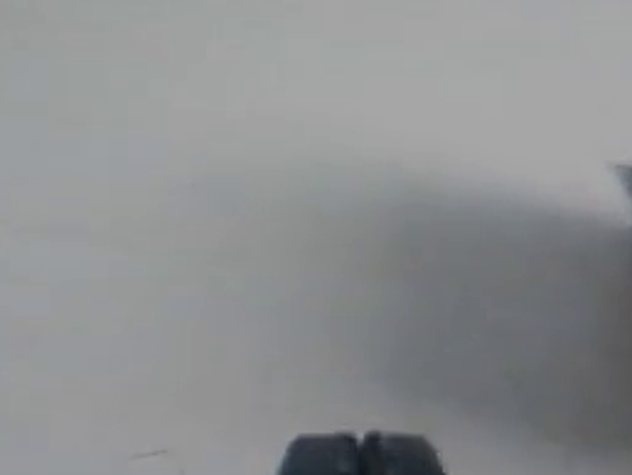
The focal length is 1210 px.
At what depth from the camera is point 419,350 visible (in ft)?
1.394

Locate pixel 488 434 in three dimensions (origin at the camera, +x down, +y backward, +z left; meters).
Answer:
(0.065, -0.399, -0.057)

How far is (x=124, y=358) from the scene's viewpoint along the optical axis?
0.392 metres

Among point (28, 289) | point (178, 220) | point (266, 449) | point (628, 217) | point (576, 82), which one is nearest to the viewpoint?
point (266, 449)

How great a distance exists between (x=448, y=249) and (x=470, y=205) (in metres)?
0.036

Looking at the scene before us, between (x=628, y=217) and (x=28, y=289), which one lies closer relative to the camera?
(x=28, y=289)

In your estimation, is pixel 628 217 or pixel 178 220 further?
pixel 628 217

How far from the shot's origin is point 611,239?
0.507 meters

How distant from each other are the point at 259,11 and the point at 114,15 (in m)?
0.076

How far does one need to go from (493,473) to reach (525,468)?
0.040 feet

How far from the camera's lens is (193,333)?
0.408m

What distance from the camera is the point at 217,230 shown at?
45.6cm

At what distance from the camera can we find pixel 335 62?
1.903 feet

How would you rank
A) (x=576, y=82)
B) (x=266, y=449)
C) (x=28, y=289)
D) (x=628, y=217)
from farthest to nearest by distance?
1. (x=576, y=82)
2. (x=628, y=217)
3. (x=28, y=289)
4. (x=266, y=449)

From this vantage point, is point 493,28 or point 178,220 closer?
point 178,220

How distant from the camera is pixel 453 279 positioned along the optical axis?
1.513 ft

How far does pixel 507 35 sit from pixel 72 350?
344 millimetres

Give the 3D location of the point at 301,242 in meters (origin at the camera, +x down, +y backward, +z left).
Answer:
(0.002, -0.461, 0.006)

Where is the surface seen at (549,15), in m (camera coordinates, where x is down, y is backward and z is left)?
(-0.125, -0.677, -0.132)

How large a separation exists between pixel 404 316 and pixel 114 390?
0.368 ft

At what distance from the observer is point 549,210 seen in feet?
1.687

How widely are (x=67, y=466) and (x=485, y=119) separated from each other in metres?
0.288

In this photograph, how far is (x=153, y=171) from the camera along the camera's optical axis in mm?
478
